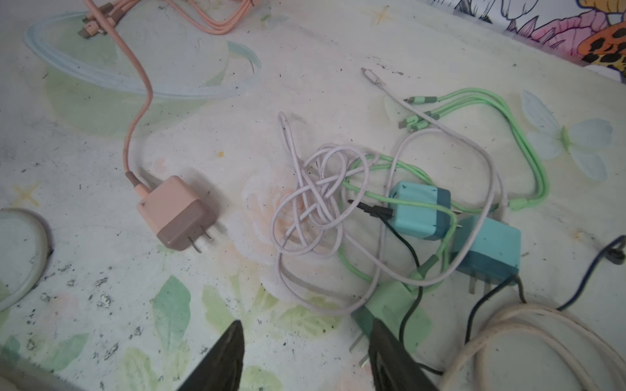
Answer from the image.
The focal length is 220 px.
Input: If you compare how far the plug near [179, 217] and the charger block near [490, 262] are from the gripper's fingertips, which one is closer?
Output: the plug
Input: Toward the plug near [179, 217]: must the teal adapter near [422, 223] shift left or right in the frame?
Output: left
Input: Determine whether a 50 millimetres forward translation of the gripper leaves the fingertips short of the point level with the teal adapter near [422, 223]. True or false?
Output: true
